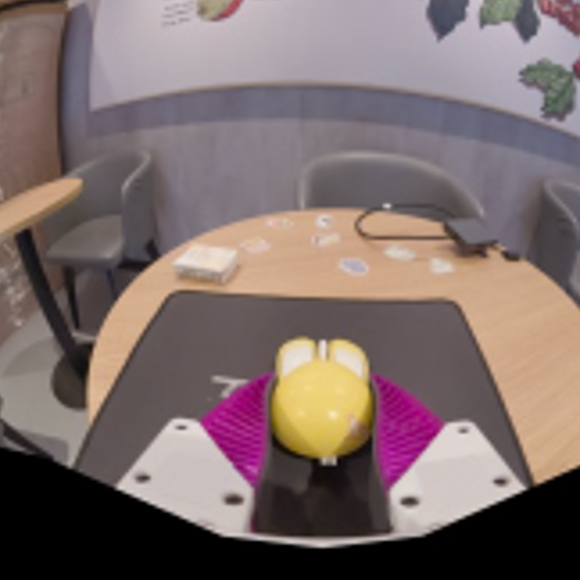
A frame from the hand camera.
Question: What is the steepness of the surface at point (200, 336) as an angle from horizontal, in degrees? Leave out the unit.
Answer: 1

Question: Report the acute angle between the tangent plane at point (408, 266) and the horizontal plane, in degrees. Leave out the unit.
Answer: 0

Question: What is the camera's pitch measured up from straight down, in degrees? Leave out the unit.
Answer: 55

